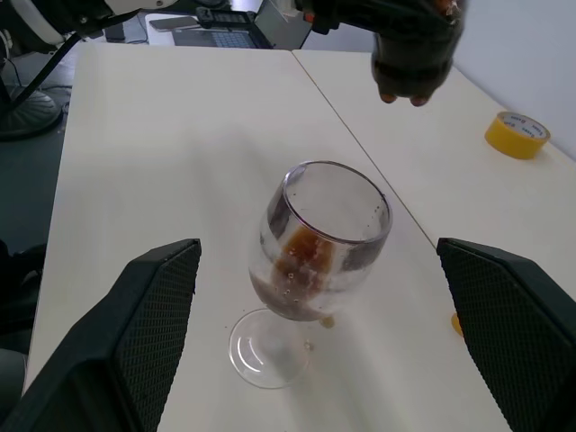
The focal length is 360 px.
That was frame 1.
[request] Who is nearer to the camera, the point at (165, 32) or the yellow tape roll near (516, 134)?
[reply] yellow tape roll near (516, 134)
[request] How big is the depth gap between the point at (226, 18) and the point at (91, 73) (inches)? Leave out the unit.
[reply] 20.2
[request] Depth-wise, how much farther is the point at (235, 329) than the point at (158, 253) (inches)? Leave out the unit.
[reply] 8.6
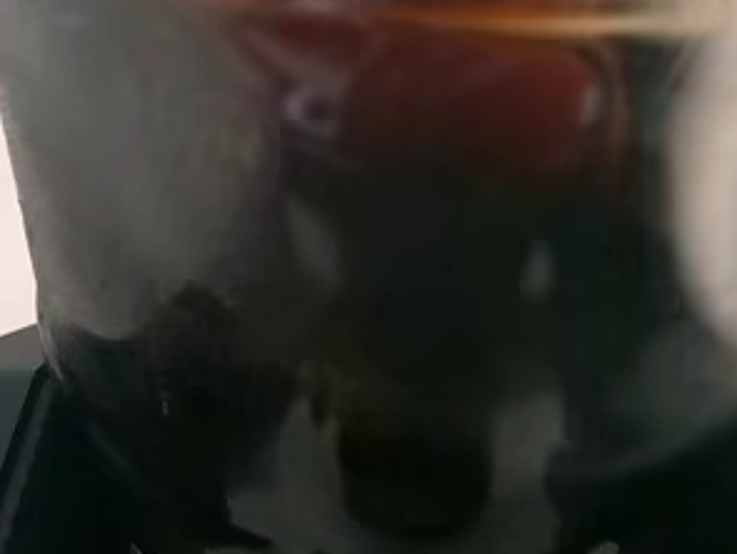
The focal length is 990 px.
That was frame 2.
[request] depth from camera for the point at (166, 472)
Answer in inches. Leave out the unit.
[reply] 2.5
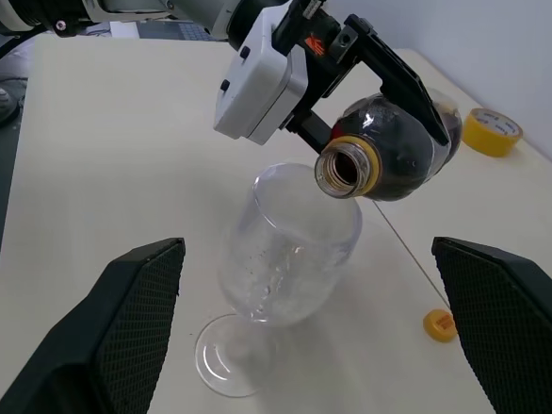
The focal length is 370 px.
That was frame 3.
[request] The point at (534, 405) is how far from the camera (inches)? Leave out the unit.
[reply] 2.6
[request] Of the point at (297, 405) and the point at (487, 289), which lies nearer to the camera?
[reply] point at (487, 289)
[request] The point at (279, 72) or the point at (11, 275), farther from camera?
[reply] point at (11, 275)
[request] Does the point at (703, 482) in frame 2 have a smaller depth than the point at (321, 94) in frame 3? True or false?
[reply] true
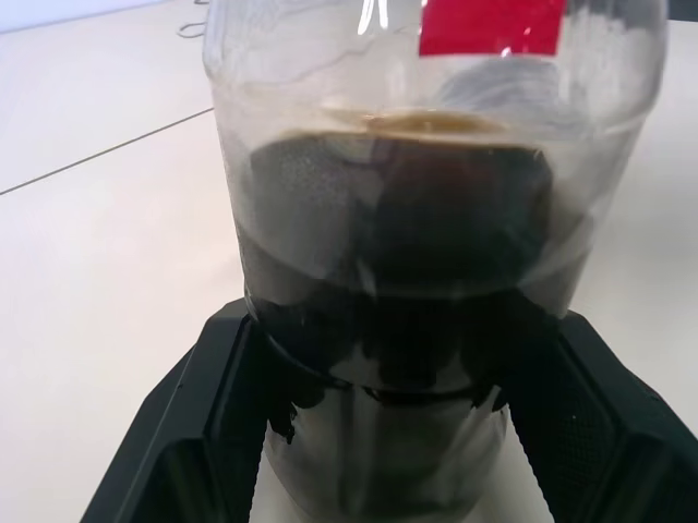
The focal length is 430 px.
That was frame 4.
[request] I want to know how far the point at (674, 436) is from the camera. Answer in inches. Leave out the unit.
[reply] 2.4
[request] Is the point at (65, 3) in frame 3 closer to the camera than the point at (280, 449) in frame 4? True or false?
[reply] false
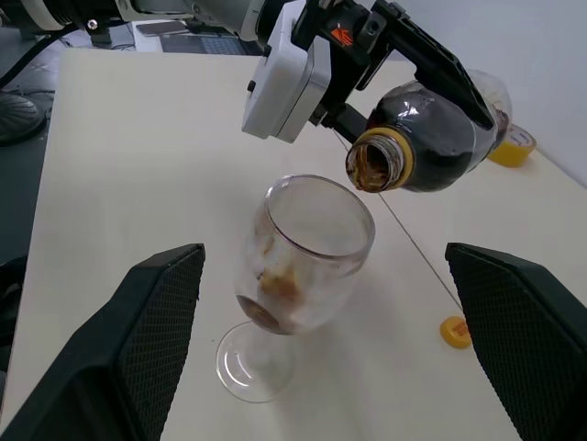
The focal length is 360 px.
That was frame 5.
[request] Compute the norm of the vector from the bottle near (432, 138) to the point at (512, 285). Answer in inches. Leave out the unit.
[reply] 4.7
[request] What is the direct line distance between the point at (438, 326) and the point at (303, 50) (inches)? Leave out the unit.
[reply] 11.4
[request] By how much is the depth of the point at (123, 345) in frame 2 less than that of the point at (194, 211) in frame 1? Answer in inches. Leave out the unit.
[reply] 12.6
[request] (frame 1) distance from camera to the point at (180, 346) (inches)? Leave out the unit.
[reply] 3.3
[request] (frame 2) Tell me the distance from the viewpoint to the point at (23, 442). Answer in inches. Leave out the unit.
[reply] 2.6
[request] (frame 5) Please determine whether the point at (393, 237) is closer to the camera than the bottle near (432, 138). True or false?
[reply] false
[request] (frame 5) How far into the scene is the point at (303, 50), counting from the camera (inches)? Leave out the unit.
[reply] 6.5
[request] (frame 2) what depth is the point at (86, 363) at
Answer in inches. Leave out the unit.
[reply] 2.6
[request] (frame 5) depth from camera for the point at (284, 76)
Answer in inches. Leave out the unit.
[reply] 6.4
